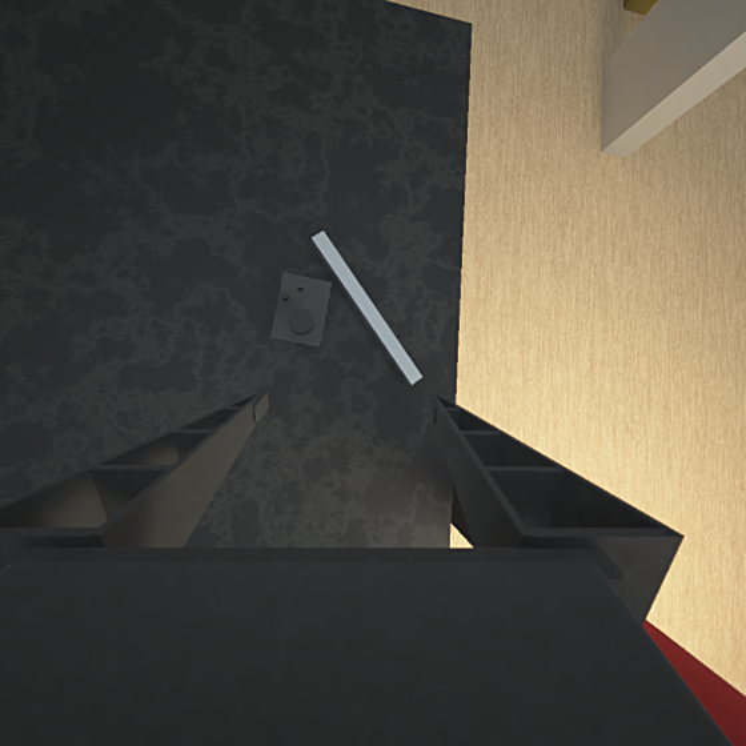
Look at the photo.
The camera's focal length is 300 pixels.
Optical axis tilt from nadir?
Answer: 10°
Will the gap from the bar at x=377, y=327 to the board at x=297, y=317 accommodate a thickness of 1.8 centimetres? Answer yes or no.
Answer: no
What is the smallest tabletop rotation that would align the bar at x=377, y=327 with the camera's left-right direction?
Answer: 55°
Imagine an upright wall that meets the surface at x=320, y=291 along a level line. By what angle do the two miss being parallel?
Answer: 90°
